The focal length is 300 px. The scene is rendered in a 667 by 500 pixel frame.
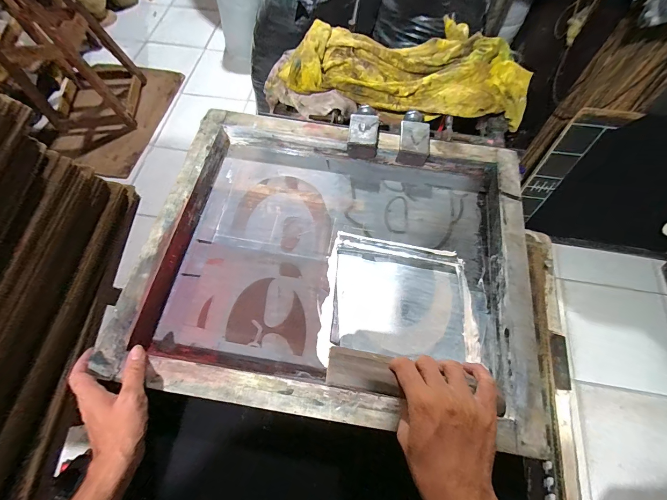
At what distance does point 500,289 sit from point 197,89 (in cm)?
184.0

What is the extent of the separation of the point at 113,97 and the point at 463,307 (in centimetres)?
186.2

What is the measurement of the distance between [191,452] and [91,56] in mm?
2255

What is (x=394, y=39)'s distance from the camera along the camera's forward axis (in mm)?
1011

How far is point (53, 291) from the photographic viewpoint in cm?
53.4

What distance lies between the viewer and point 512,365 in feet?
1.304

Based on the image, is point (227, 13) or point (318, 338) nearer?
point (318, 338)

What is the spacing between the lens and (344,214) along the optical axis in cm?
52.6

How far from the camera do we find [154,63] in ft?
5.573

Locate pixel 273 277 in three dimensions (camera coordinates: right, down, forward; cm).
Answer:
(-9.6, 4.3, 47.8)

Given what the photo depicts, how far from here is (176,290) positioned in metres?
0.461

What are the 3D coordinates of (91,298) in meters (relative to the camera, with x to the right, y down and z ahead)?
(-0.486, 0.097, 0.600)

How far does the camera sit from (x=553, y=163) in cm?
99.7

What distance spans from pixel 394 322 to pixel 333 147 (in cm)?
33.0

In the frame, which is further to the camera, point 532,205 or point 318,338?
point 532,205

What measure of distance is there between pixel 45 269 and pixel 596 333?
168.1 cm

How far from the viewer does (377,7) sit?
1.022m

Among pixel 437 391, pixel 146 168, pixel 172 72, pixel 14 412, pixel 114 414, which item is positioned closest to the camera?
pixel 437 391

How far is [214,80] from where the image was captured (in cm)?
169.9

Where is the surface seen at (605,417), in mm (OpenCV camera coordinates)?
(956, 590, 1053)

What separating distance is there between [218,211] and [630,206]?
1.407 metres

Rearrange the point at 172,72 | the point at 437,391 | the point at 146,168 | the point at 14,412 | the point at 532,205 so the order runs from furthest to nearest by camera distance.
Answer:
the point at 172,72, the point at 146,168, the point at 532,205, the point at 14,412, the point at 437,391

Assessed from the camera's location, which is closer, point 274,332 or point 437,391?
point 437,391
